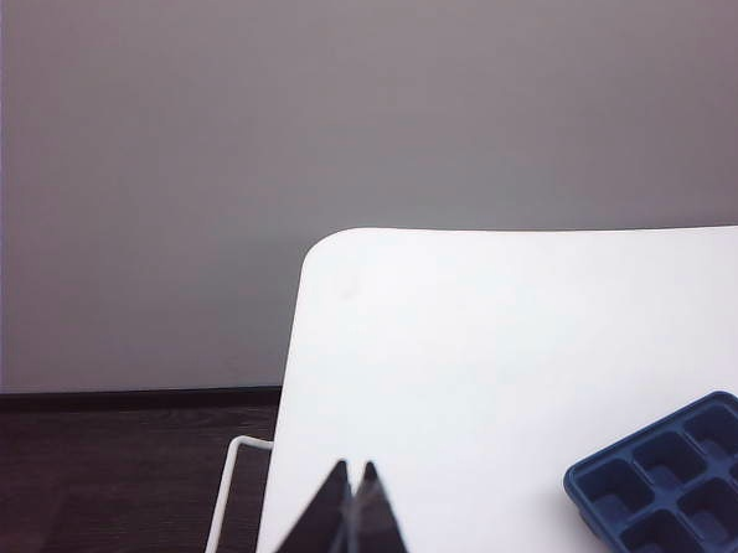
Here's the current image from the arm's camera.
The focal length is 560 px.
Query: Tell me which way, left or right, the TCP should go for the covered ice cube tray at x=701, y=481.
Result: Looks like right.
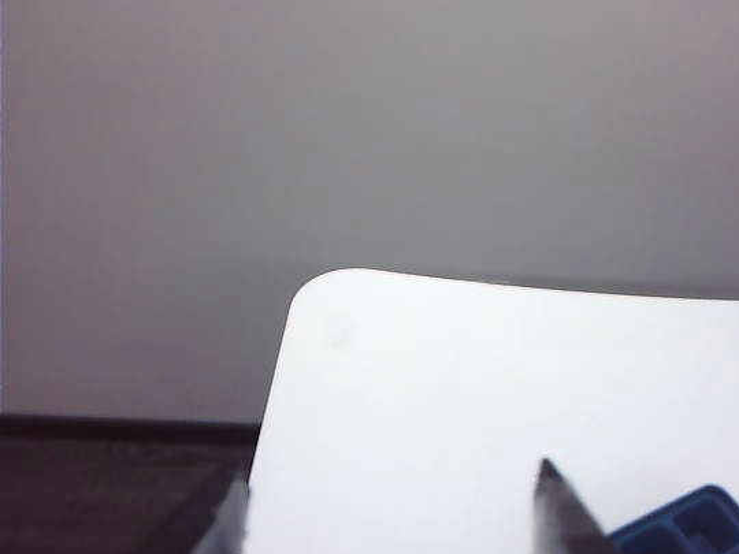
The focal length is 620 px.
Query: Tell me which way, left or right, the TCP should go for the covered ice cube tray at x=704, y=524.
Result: Looks like right.
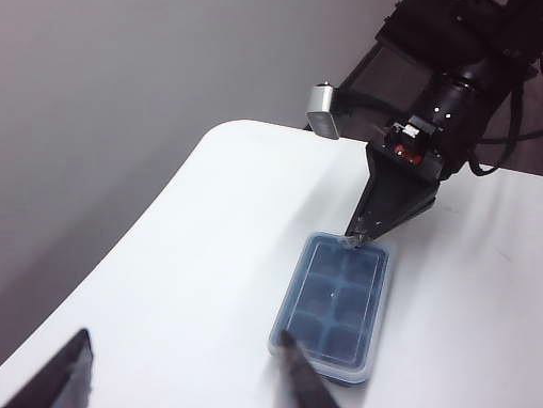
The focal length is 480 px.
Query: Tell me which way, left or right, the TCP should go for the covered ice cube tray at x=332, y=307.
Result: Looks like right.
